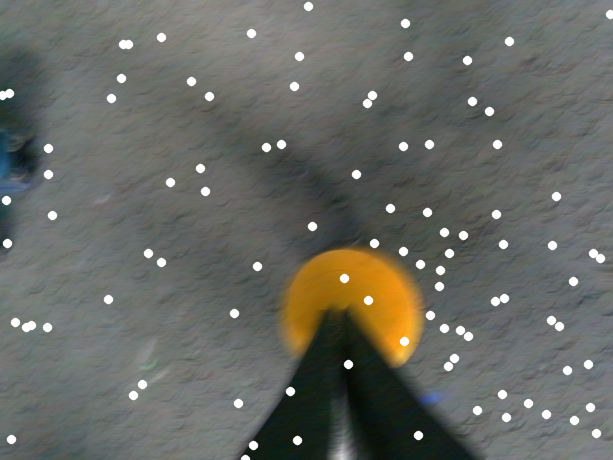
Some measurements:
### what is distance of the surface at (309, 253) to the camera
~16.2 cm

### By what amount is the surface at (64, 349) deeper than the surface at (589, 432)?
~3.2 cm

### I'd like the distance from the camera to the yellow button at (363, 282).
~10.1 cm

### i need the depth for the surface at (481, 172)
~15.1 cm

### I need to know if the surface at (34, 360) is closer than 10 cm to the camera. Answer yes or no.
No

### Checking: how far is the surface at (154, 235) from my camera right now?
~17.2 cm

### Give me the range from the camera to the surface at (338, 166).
~16.1 cm

